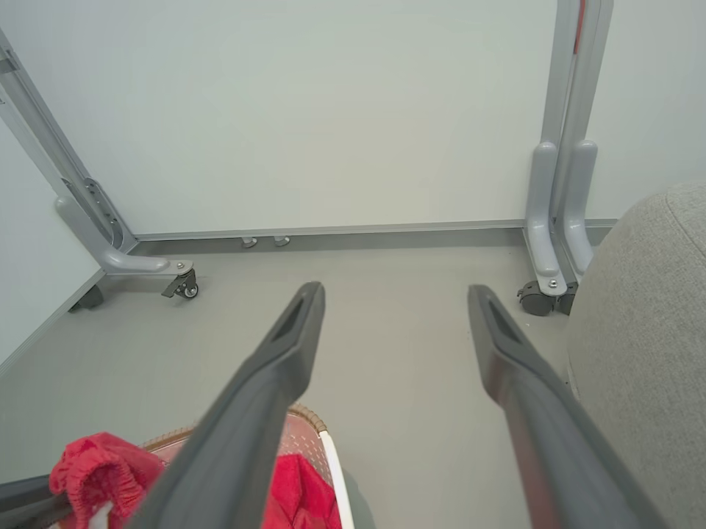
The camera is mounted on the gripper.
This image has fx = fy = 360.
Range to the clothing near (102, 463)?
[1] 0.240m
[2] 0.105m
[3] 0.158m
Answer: [1]
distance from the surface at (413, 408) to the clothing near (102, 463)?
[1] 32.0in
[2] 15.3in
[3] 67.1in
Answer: [2]
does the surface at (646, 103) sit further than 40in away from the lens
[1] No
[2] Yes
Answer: [1]
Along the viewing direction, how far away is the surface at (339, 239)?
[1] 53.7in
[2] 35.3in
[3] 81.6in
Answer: [2]
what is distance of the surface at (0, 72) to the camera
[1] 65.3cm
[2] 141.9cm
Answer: [1]
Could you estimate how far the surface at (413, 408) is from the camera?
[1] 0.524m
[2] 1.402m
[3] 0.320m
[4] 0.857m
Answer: [1]
